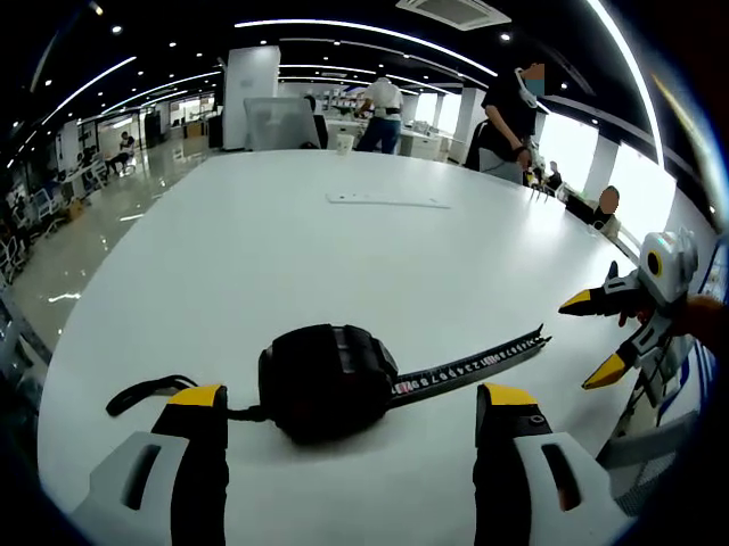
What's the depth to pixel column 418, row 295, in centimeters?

~29.2 cm

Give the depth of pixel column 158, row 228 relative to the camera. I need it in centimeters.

~34.1 cm

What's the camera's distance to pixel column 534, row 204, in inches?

~34.9 in

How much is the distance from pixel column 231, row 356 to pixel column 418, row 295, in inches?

~8.7 in

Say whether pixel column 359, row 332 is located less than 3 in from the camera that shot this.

No

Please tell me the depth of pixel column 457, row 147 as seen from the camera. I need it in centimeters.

~496.8 cm

